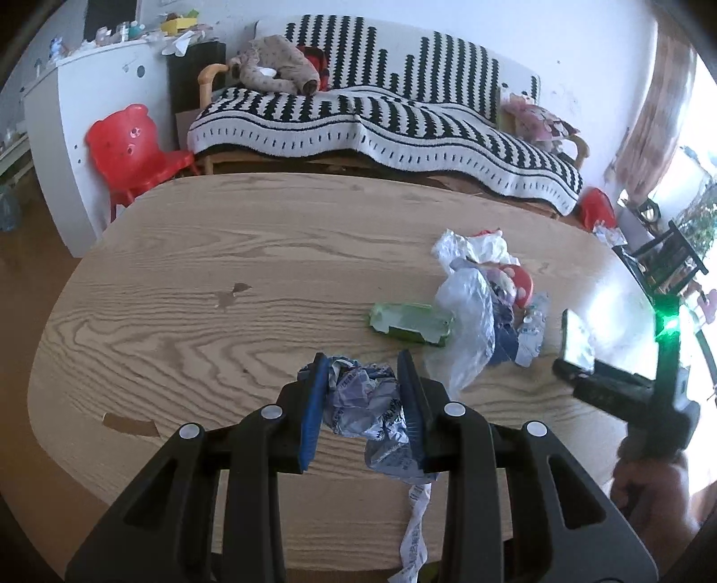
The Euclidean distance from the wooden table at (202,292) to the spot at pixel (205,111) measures 36 inches.
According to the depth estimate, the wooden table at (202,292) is 10 inches from the camera.
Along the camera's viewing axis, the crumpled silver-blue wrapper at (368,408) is 4 inches out.
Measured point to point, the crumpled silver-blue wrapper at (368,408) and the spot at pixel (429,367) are 6 inches apart.
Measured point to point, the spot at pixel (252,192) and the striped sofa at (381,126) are 24 inches apart.
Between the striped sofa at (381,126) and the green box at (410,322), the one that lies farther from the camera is the striped sofa.
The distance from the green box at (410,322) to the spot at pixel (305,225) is 8 inches.
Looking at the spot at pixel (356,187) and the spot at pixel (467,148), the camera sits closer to the spot at pixel (356,187).
